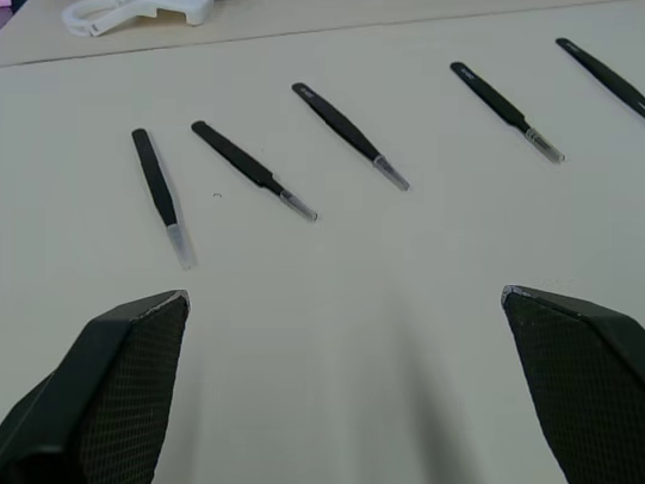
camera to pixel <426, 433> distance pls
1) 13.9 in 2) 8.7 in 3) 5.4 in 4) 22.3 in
3
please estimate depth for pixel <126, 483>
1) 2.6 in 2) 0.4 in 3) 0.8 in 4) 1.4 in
1
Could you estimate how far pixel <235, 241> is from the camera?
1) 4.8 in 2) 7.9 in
2
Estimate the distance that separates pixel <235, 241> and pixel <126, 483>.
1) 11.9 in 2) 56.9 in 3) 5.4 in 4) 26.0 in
3
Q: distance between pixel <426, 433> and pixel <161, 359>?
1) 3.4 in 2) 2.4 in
1
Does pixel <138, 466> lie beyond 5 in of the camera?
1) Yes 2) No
2
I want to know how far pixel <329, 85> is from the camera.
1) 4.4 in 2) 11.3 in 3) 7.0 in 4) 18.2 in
2
